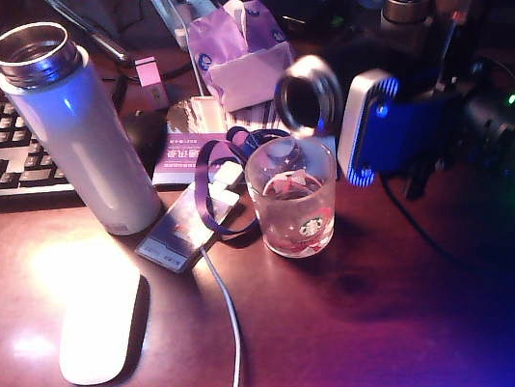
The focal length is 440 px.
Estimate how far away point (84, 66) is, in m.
0.323
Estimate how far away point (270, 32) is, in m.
0.528
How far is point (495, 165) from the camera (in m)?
0.310
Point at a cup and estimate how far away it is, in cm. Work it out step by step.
Location: (290, 173)
Opposite edges: (251, 197), (334, 197)
Size in pixels = 334 − 251 = 83 px
Physical size ≈ 7.1 cm
Depth = focal length × physical size ÷ size in pixels = 440 × 7.1 ÷ 83 = 37.6 cm
